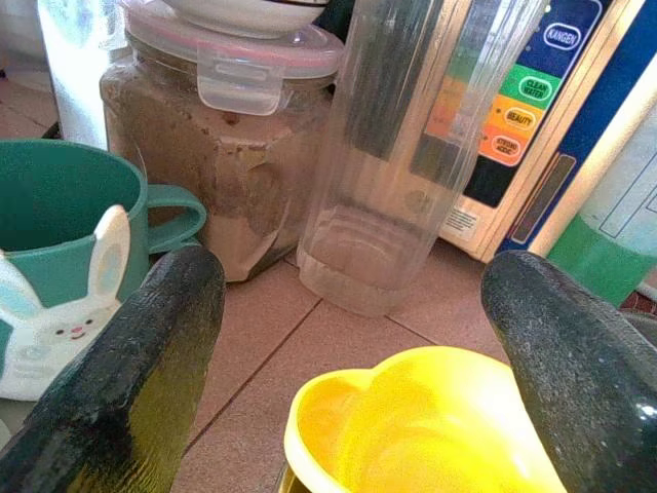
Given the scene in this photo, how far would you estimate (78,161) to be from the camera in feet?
0.606

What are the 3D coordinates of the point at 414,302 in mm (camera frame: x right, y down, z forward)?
(63, 39, 300)

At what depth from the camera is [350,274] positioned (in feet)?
0.884

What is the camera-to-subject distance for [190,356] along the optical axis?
0.077 meters

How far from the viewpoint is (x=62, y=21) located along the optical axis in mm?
250

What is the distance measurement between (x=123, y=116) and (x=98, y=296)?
120 millimetres

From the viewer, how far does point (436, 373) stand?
19.3 centimetres

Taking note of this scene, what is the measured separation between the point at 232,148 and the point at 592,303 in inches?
6.79

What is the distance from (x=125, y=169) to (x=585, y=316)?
0.185 meters

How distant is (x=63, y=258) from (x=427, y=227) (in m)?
0.194

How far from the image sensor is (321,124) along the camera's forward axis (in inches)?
8.82

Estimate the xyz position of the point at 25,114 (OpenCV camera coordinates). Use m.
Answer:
(-0.299, -0.134, 0.400)

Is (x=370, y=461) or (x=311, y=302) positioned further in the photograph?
(x=311, y=302)

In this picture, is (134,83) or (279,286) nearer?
(134,83)

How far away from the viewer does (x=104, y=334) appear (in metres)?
0.065

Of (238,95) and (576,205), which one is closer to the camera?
(238,95)

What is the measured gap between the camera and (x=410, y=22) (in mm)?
184
